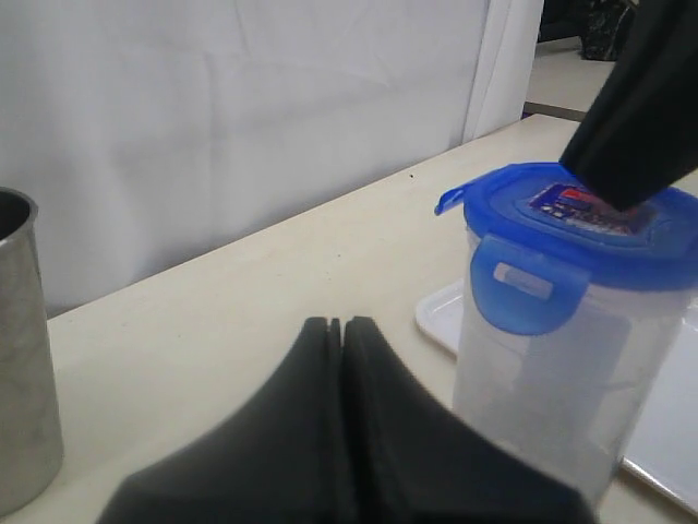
[request] distance from camera to point 81,297 (cm)?
[reply] 44 cm
[request] Of point 420,218 and point 696,343, which has the smaller depth?
[reply] point 696,343
[request] How far back from the lens is point 442,51 (cm)?
[reply] 72 cm
[request] Looking at this photo, what's the depth of point 91,394 (cm)?
[reply] 34 cm
[request] Order point 154,444 and point 457,295 by distance to the camera: which is closest?
[reply] point 154,444
[request] If I drew a straight line from point 696,343 to point 154,444, how long would it be (cm)?
[reply] 37 cm
[request] Quick check: how far is point 442,51 from point 457,295 (cm)?
[reply] 40 cm
